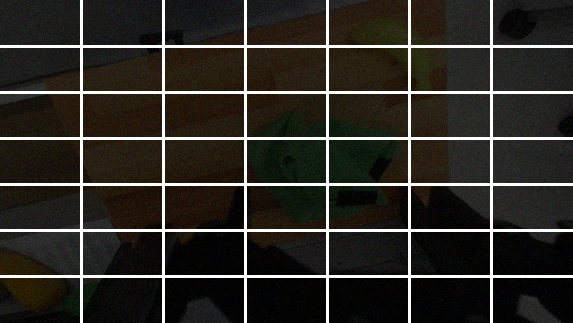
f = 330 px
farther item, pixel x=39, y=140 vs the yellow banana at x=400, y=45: Pixel x=39, y=140
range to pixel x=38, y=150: 448 mm
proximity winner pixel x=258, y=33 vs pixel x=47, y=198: Pixel x=258, y=33
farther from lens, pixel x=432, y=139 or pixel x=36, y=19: Pixel x=36, y=19
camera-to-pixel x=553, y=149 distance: 980 mm
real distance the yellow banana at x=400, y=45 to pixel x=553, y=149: 967 mm
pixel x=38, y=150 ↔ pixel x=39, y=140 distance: 17 mm
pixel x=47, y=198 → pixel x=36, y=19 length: 581 mm
